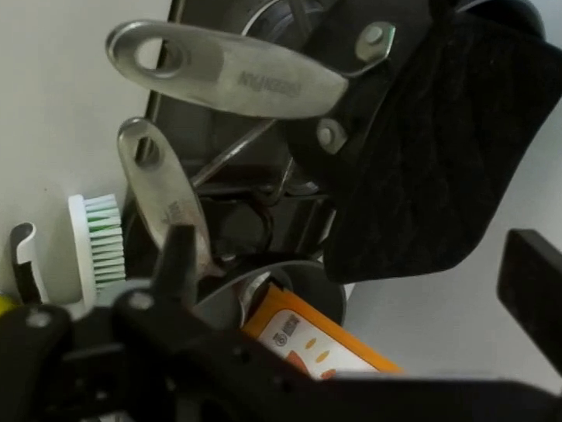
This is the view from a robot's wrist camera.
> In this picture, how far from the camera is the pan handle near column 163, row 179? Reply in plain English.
From the lens, the pan handle near column 163, row 179 is about 25 cm away.
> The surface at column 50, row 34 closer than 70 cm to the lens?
yes
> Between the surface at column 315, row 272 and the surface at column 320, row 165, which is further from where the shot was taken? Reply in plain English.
For the surface at column 320, row 165 versus the surface at column 315, row 272, the deeper object is the surface at column 315, row 272.
